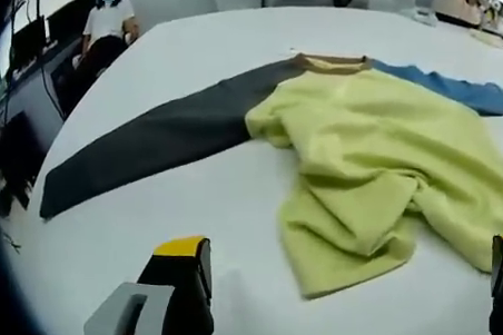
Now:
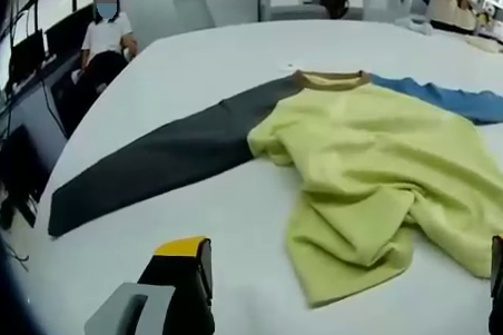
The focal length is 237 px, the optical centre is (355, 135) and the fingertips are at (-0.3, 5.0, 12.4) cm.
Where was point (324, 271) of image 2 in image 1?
[321, 259]
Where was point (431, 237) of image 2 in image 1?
[434, 227]
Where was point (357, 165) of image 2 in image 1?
[359, 149]
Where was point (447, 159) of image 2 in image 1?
[452, 147]
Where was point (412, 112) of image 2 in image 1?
[416, 99]
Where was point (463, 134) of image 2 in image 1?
[468, 123]
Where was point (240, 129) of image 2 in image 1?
[239, 109]
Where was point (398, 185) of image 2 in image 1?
[401, 171]
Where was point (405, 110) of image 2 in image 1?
[409, 97]
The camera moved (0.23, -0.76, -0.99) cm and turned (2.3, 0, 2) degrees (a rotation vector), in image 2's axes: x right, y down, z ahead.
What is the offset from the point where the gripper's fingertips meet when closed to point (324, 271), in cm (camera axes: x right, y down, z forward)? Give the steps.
Match in image 1: (321, 259)
Lens distortion: too large to triangulate
Depth ~ 14.8 cm
Right of the camera ~ -2.2 cm
Down from the camera ~ 9.6 cm
From the fingertips = (right, down, depth) - fingertips = (-2.2, 9.6, 14.8) - (-0.3, 5.0, 12.4) = (-1.9, 4.6, 2.4) cm
Between the fingers? no
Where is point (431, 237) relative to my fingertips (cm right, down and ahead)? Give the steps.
Match in image 1: (434, 227)
Lens distortion: too large to triangulate
Depth ~ 17.5 cm
Right of the camera ~ 6.3 cm
Down from the camera ~ 8.4 cm
From the fingertips = (right, down, depth) - fingertips = (6.3, 8.4, 17.5) - (-0.3, 5.0, 12.4) = (6.6, 3.4, 5.1) cm
Between the fingers? no
